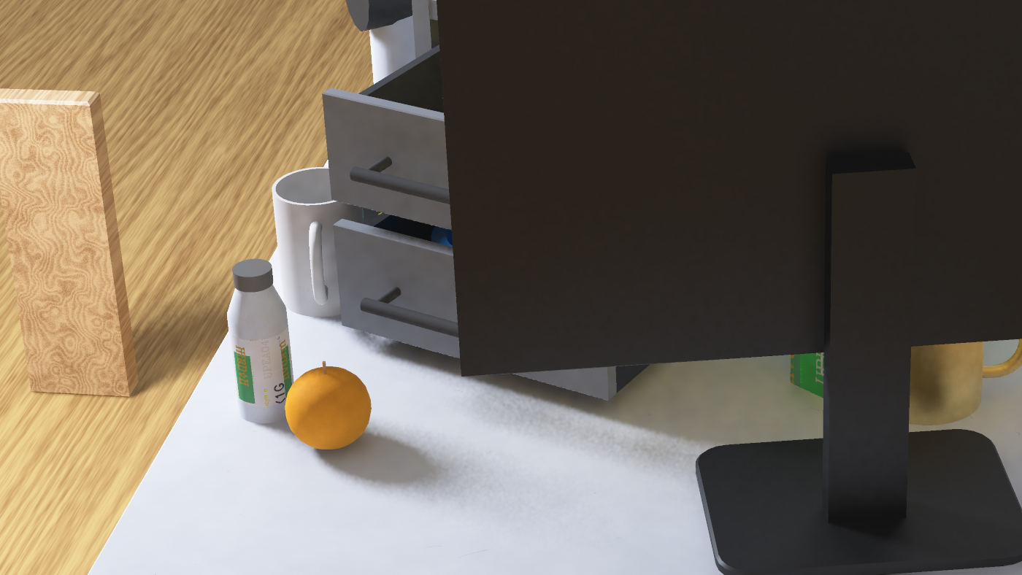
Give the depth of the bottle at (259, 344) relative to the camera. Report lengths in centimetres. Round it. Say it as you would aloud.
one hundred ninety-two centimetres
Give the depth of pixel (127, 31) relative to the camera. Report lengths in centimetres. Round it. Say it as you would aloud.
four hundred seventy-three centimetres
Give the depth of pixel (212, 201) relative to the camera. Report lengths in centimetres. Round it. Say it as you would aloud.
four hundred seven centimetres
Give the depth of pixel (188, 225) relative to the camera. Report lengths in centimetres. Round it. Say it as you would aloud.
four hundred centimetres
Give the depth of the mug at (309, 240) relative to the camera. Report lengths in centimetres. Round it. Say it as you would aloud.
two hundred five centimetres
Give the depth of pixel (414, 206) relative to the camera. Report lengths in centimetres. Round it. Say it as you would aloud.
one hundred ninety-five centimetres
the depth at pixel (264, 244)? Report lengths in centimetres. Round it. Say it as you would aloud.
three hundred ninety-two centimetres
